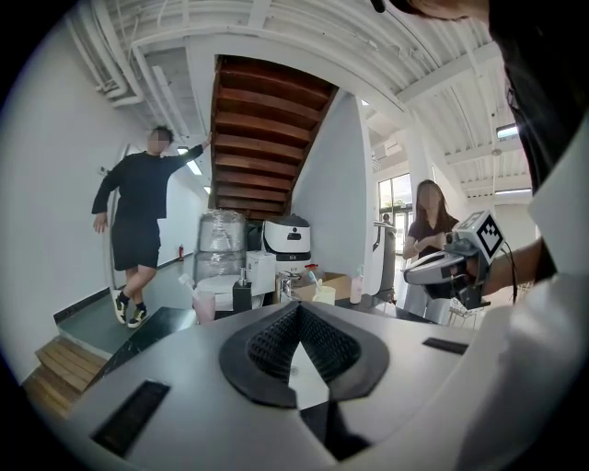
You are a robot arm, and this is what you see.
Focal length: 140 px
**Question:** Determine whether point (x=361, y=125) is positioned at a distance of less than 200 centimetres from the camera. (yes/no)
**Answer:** yes

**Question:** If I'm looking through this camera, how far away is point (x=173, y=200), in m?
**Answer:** That's 2.709 metres.

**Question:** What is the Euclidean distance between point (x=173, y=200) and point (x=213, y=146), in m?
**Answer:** They're about 2.391 metres apart.

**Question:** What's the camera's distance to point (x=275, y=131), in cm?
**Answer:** Maybe 143.1 centimetres.

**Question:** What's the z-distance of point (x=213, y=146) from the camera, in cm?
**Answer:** 141.3 centimetres or so.

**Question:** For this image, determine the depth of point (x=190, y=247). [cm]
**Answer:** Its depth is about 405.4 centimetres.

